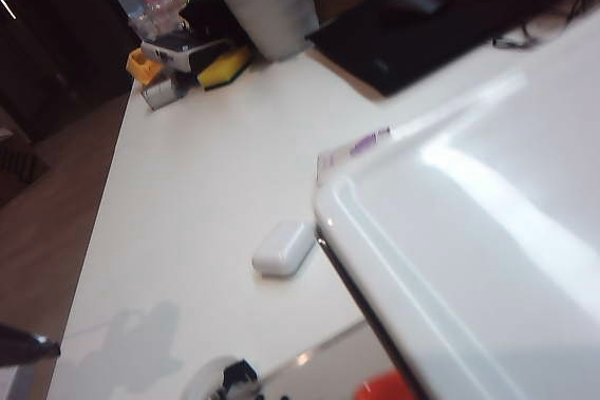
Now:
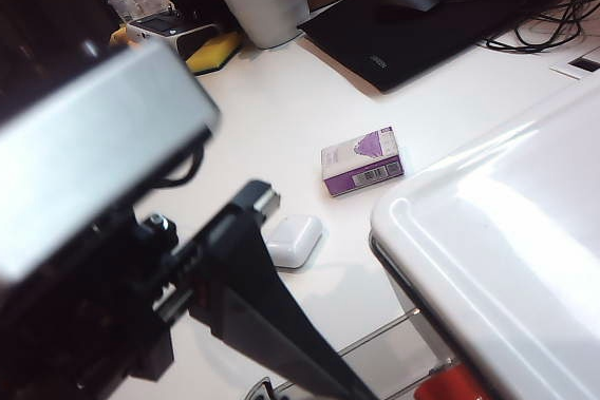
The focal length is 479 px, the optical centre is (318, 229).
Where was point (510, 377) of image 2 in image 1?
[432, 372]
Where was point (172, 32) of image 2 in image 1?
[185, 48]
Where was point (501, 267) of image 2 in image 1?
[441, 243]
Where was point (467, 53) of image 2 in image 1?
[474, 53]
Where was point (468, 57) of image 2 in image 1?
[475, 57]
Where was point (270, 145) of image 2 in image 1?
[272, 153]
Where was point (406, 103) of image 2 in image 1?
[408, 106]
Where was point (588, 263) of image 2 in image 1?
[543, 233]
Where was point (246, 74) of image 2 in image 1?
[254, 86]
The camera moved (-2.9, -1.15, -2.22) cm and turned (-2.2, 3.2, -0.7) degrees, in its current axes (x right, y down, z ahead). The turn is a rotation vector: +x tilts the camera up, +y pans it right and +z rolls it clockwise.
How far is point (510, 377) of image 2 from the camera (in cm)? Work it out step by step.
In image 1: (432, 372)
Lens distortion: small
Without the rotation = (432, 372) rotated by (2.2, -3.2, 0.7) degrees = (401, 352)
Shift in x = 401 - 510 = -109 px
Pixels from centre = 401 - 318 = 83 px
Depth = (focal length * move right - pixels from centre * move ahead) / shift = (479 * (-2.9) - 83 * (-2.22)) / (-109) = (-1389.1 - (-184.26)) / (-109) = -1204.84 / (-109) = 11.1 cm
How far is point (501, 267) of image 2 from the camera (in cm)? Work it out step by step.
In image 1: (441, 243)
Lens distortion: small
Without the rotation = (441, 243) rotated by (2.2, -3.2, 0.7) degrees = (413, 226)
Shift in x = 413 - 501 = -88 px
Pixels from centre = 413 - 318 = 95 px
Depth = (focal length * move right - pixels from centre * move ahead) / shift = (479 * (-2.9) - 95 * (-2.22)) / (-88) = (-1389.1 - (-210.9)) / (-88) = -1178.2 / (-88) = 13.4 cm
